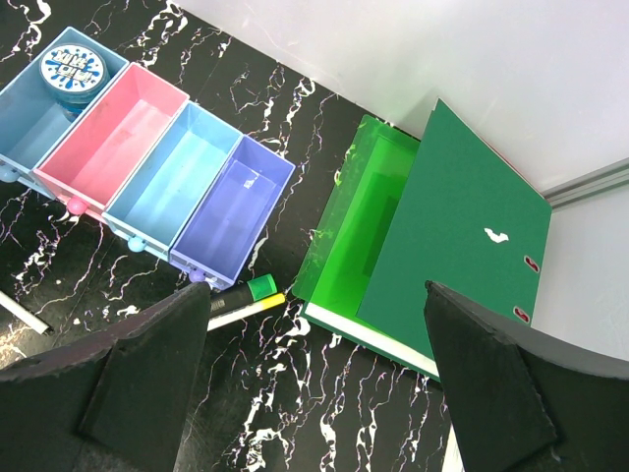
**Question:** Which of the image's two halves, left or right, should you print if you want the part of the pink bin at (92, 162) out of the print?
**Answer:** right

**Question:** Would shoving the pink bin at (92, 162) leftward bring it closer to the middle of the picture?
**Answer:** no

